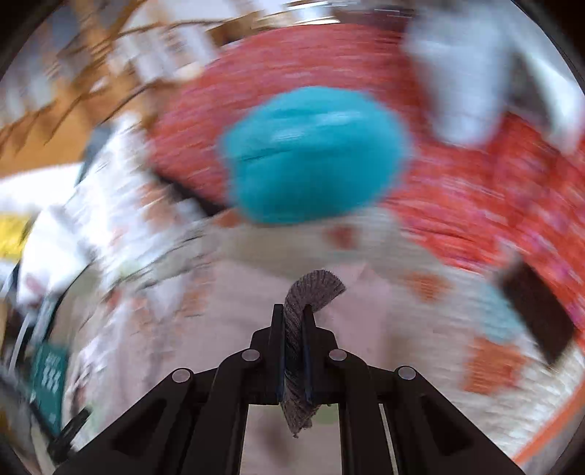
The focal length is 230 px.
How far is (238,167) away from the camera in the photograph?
402mm

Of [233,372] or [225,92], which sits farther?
[225,92]

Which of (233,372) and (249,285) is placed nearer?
(233,372)

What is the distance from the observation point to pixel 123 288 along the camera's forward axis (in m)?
0.54

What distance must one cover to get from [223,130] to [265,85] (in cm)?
14.8

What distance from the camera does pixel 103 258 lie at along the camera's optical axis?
0.53m

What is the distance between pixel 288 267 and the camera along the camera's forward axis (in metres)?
0.38

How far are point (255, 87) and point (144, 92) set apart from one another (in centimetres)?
34.3

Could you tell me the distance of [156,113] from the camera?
1.455ft

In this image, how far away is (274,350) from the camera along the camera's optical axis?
0.274 ft

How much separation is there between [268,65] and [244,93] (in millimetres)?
88

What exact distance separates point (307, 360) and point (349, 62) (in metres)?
0.56

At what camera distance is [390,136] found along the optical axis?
0.33m

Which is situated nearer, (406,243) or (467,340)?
(467,340)

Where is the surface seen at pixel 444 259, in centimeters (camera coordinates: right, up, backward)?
(23.2, -1.2, -27.7)

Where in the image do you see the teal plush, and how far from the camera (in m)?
[314, 154], 0.339 m

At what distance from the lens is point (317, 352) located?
0.08 m

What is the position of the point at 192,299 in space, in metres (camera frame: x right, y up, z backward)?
(-0.184, -0.093, -0.395)
